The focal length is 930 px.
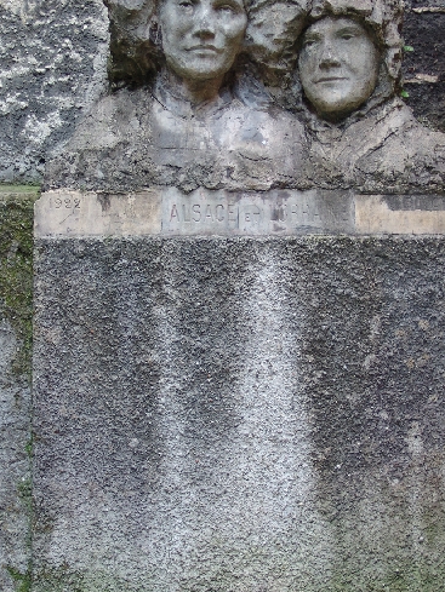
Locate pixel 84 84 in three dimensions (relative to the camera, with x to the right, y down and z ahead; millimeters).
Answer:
(-494, -757, 3296)

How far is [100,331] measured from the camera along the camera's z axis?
2.61 m

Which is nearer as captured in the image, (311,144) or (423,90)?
(311,144)

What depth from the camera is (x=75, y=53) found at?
10.8 feet

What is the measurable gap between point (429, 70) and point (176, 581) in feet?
6.53

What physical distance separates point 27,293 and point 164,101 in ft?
2.39

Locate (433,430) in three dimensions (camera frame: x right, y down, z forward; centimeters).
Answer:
(59, 38, 262)

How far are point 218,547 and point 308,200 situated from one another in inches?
39.4

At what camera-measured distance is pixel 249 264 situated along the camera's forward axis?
8.48ft

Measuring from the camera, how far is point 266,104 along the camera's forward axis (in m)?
2.72

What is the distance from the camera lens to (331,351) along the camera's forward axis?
260cm

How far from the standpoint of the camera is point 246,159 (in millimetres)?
2617

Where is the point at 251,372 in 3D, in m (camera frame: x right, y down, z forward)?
(0.08, 0.21, 2.59)

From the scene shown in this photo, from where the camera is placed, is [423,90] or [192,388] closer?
[192,388]

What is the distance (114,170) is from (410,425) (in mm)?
1099

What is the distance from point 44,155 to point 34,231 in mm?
715

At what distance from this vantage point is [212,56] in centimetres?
261

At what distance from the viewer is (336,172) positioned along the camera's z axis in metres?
2.62

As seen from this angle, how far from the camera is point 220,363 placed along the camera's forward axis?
2592mm

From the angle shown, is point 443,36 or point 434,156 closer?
point 434,156

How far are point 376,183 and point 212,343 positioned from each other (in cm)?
65
